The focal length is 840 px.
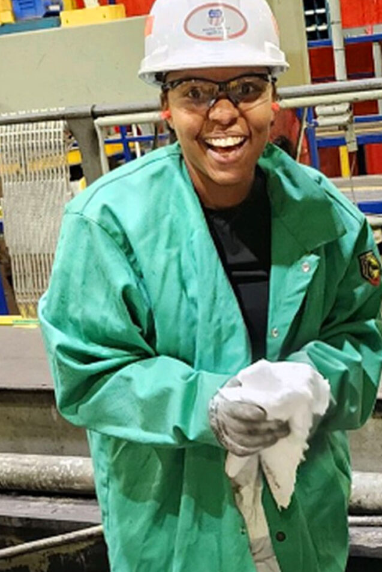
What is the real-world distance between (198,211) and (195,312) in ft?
0.56

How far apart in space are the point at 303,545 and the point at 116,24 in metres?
4.09

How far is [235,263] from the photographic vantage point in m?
1.46

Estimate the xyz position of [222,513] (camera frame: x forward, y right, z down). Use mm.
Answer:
(1464, 55, 397)

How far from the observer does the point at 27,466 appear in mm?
2810

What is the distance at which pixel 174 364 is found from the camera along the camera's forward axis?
1372 millimetres

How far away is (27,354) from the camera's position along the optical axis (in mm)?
3246

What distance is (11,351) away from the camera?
10.9 feet

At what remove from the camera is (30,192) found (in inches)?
129

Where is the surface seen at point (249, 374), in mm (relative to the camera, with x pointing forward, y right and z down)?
(1277, 89, 134)

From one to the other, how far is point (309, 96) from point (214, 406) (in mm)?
1984

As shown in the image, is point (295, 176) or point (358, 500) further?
point (358, 500)

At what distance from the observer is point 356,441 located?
8.57 feet

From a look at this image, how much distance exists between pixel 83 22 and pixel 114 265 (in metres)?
5.07

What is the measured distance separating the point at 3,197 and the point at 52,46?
2142mm

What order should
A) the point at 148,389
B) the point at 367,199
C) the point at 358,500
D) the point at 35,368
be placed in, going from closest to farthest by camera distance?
1. the point at 148,389
2. the point at 358,500
3. the point at 35,368
4. the point at 367,199

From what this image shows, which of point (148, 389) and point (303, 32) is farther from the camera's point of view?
point (303, 32)

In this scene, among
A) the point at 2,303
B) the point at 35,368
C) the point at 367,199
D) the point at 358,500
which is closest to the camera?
the point at 358,500

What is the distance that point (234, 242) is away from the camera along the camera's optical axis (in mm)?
1459

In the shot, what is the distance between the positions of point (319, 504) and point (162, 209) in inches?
23.9

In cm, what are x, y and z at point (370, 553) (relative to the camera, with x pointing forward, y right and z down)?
(234, 50, 75)

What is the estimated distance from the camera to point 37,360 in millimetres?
3154

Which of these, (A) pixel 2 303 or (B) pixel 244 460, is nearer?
(B) pixel 244 460
